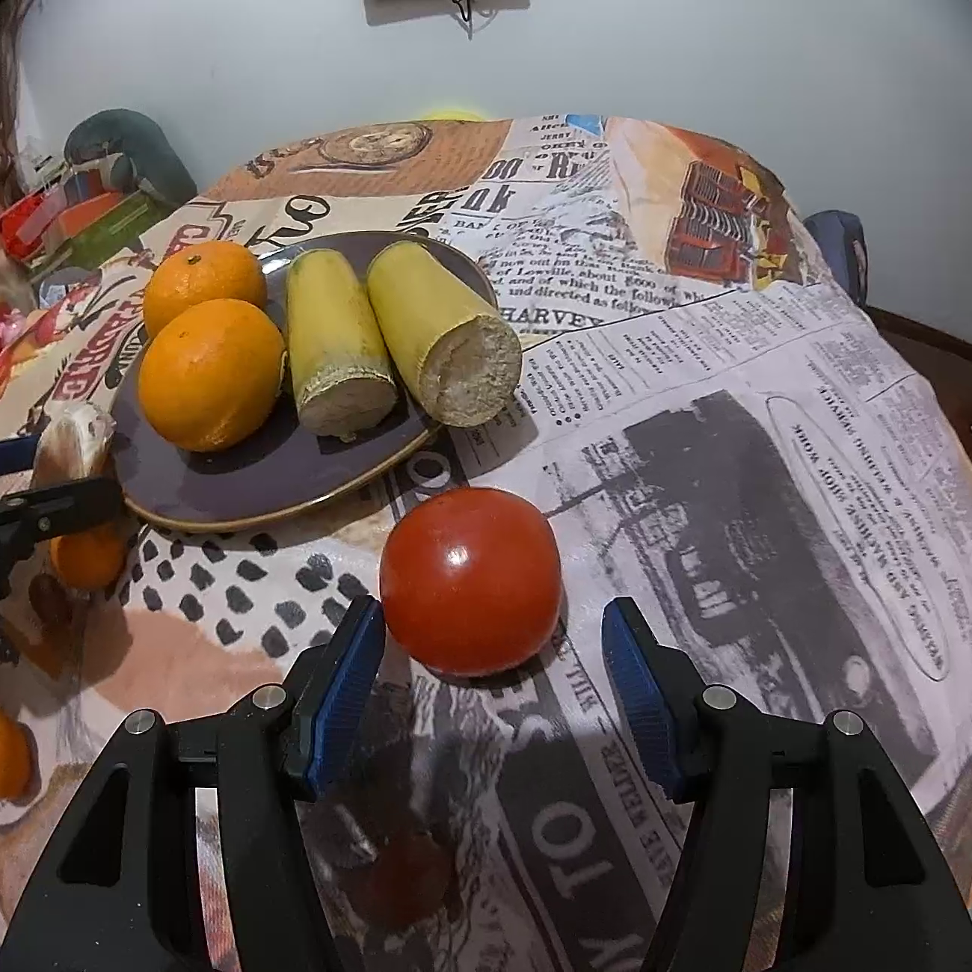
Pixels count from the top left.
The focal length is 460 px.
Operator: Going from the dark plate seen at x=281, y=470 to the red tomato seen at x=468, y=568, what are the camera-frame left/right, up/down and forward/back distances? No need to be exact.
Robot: Right: 7 centimeters, down: 3 centimeters, back: 5 centimeters
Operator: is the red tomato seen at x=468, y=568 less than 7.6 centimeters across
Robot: Yes
